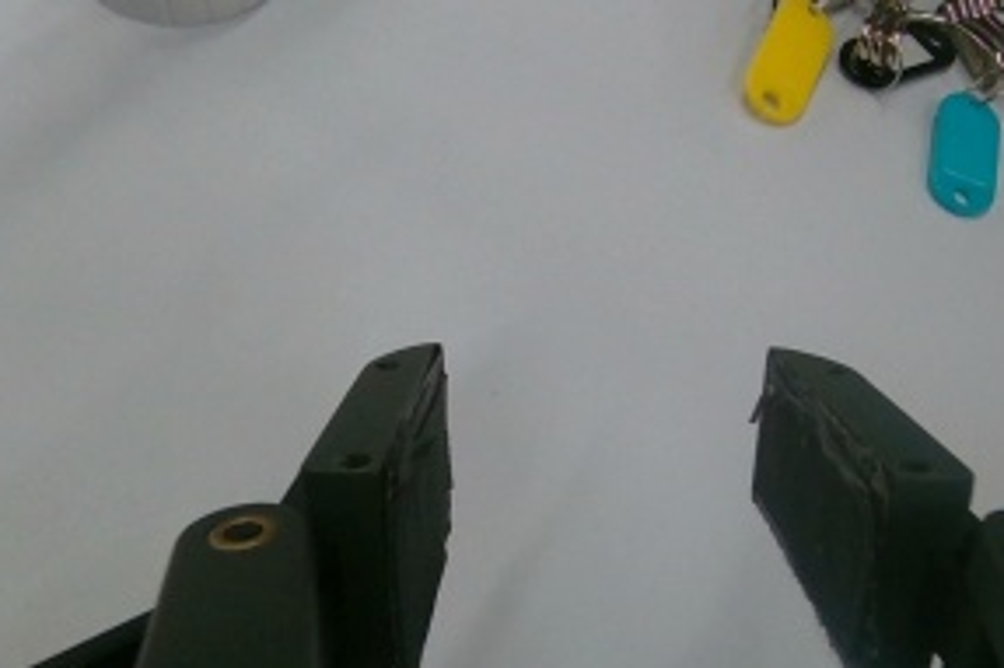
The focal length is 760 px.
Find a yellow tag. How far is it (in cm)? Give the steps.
Position in the image: (785, 57)
Opposite edges: (756, 45), (822, 78)
Apparent size = √((822 - 756)² + (78 - 45)²) = 74 px
Actual size ≈ 2.3 cm
Distance from the camera = focal length · actual size / apparent size = 760 · 2.3 / 74 = 23.6 cm
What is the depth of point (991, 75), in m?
0.251
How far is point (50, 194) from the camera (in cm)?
19.0
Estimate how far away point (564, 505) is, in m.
0.180
